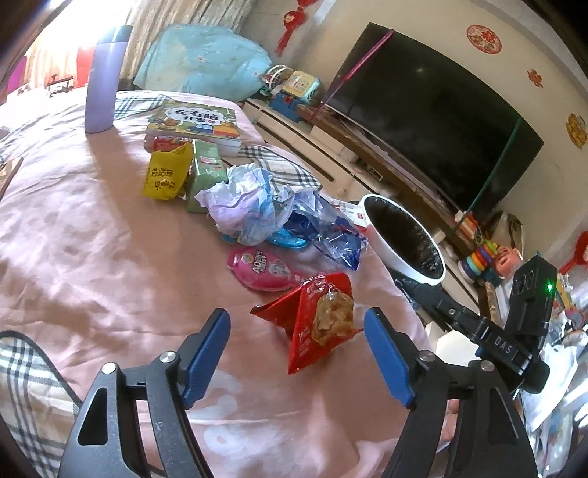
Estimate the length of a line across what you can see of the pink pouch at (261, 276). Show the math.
True size ≈ 4.1 cm
Endpoints: (256, 292), (271, 253)
Size in the image = √((271 - 256)² + (292 - 253)²) = 42 px
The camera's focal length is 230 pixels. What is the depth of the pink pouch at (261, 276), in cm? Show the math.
Depth = focal length · true size / size in the image = 230 · 4.1 / 42 = 22.5 cm
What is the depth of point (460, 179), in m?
1.011
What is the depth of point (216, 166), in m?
0.237
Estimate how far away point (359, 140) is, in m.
1.162
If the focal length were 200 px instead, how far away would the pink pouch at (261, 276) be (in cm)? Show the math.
Depth = focal length · true size / size in the image = 200 · 4.1 / 42 = 19.5 cm
